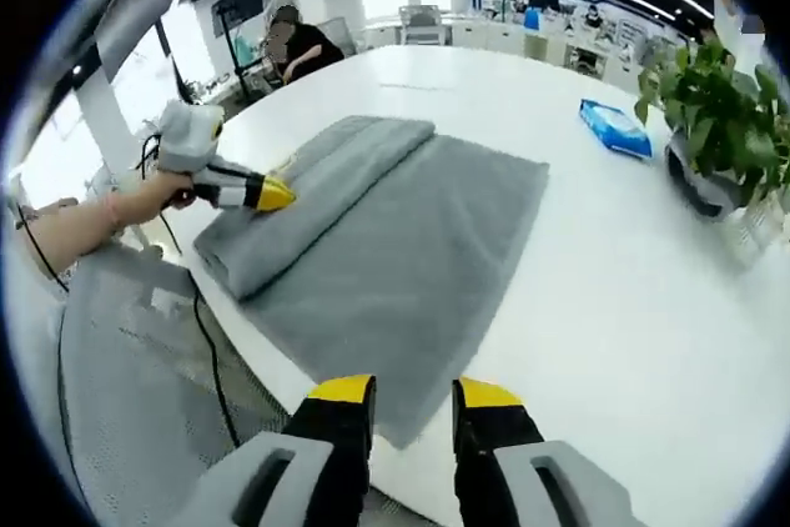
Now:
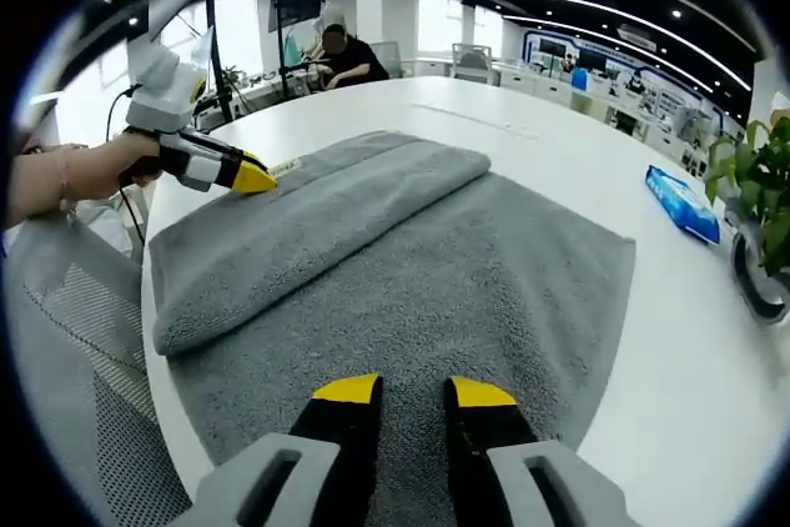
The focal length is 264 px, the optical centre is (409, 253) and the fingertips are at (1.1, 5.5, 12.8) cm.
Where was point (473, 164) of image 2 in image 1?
[421, 130]
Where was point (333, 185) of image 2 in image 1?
[326, 166]
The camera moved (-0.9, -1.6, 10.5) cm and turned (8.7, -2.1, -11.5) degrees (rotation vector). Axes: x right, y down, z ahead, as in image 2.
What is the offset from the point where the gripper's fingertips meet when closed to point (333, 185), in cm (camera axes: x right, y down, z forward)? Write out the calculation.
In image 1: (326, 166)
Lens distortion: too large to triangulate
Depth by eye ≈ 23.9 cm
Right of the camera ≈ -7.3 cm
Down from the camera ≈ -6.5 cm
Offset = (right, down, depth) − fingertips = (-7.3, -6.5, 23.9) − (1.1, 5.5, 12.8) = (-8.4, -12.0, 11.1) cm
Between the fingers? no
